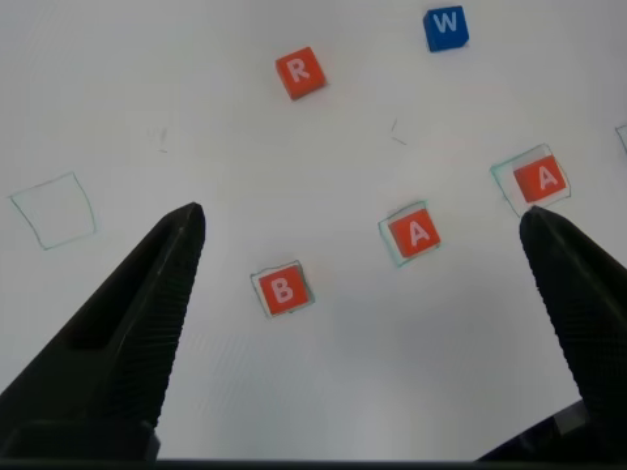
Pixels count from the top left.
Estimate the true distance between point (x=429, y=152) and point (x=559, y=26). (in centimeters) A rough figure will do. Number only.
17
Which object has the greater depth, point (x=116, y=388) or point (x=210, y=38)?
point (x=210, y=38)
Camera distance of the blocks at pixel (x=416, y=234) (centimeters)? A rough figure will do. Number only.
32
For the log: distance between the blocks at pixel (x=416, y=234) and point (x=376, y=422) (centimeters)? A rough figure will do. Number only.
15
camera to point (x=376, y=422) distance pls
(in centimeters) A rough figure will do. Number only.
33
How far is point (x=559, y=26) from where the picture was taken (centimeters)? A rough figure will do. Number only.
36
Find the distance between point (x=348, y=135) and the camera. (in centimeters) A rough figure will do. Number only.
34
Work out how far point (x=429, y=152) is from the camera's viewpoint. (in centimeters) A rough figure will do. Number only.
34
